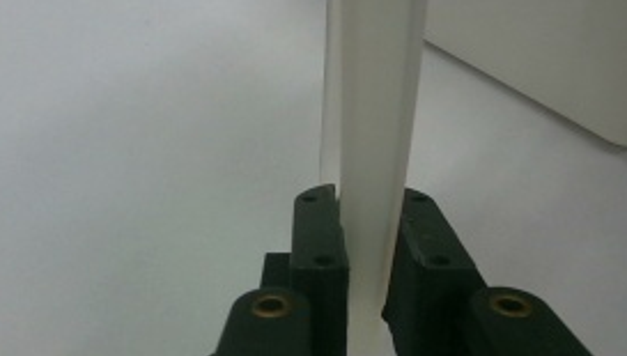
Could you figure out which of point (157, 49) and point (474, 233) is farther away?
point (157, 49)
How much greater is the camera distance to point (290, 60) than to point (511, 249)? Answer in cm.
7.2 cm
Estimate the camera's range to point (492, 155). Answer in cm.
25.2 cm
